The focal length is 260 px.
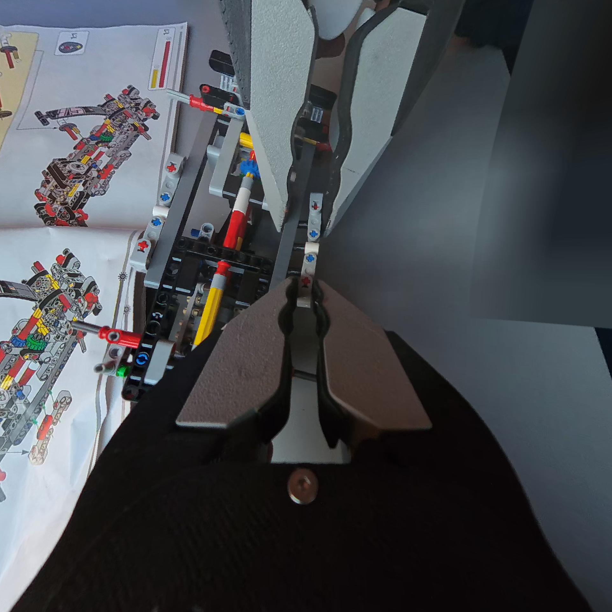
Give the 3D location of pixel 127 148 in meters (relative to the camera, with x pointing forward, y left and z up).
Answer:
(0.225, 0.156, 0.137)

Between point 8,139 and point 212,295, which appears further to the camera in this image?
point 8,139

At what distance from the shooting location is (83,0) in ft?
0.928

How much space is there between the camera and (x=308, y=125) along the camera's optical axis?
0.572ft

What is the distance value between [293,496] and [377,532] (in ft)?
0.052

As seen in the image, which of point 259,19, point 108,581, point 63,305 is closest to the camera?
point 108,581

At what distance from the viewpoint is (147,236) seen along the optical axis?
0.141 metres

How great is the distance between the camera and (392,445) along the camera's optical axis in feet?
0.199

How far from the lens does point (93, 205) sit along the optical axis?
21.1 cm

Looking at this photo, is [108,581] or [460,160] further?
[460,160]

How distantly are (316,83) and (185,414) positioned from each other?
30.2 cm

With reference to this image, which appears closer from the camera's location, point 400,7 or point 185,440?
point 185,440

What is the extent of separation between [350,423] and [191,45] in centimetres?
37.8

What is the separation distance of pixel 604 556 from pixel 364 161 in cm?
26.1

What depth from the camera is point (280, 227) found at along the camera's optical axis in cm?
15.8

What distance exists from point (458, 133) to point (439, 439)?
26.9 cm

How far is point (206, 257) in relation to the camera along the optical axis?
14.5 cm

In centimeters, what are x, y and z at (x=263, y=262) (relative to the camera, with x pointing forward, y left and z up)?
(15.0, 2.5, 2.5)

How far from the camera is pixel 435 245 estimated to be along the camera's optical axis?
0.201 metres

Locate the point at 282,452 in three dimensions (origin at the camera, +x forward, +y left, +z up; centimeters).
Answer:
(16.5, 1.5, -9.4)

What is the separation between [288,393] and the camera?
79mm

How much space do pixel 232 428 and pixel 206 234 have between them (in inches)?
4.81

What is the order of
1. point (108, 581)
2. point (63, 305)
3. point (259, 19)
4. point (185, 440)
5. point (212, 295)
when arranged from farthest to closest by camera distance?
point (63, 305) → point (212, 295) → point (259, 19) → point (185, 440) → point (108, 581)
